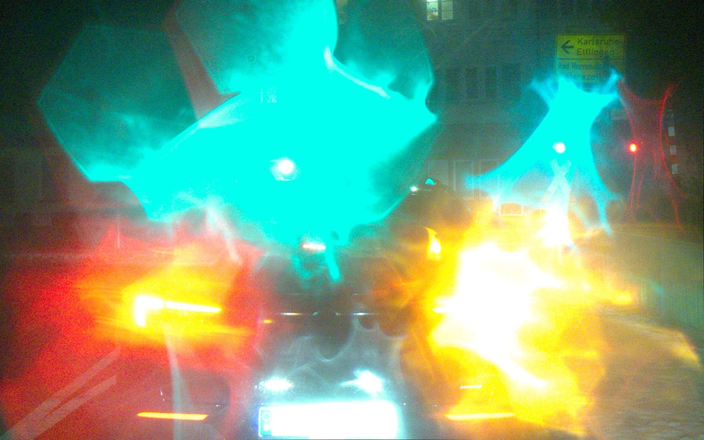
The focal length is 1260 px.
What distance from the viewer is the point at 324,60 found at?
49835 millimetres

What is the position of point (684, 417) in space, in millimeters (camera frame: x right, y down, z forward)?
(2130, 1277, 7987)

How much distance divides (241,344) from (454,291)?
85cm

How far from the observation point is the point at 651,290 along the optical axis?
14393 millimetres

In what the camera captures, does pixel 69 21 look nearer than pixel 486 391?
No

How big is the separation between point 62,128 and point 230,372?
5056 cm

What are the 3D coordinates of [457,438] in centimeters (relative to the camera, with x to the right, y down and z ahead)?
(42, 85, 484)

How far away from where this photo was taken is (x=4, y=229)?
163 feet

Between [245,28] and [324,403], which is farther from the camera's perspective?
[245,28]

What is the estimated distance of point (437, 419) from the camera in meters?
4.82

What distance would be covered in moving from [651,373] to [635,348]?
1.37m

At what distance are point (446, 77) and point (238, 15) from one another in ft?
28.7

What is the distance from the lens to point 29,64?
68.2 meters

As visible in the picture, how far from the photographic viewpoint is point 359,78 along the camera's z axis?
4979 cm

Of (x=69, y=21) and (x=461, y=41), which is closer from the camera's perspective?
(x=461, y=41)

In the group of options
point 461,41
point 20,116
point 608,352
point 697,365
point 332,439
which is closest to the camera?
point 332,439

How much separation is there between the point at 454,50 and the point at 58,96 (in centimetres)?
2703

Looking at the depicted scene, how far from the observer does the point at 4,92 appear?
66968mm

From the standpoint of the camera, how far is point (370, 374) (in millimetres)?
4826

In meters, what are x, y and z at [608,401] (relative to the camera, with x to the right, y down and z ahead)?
(1.80, 1.29, 8.76)

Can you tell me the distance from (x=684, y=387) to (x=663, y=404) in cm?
75

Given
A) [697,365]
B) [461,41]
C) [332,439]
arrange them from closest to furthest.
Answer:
[332,439] → [697,365] → [461,41]

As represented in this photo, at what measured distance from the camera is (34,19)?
223 feet
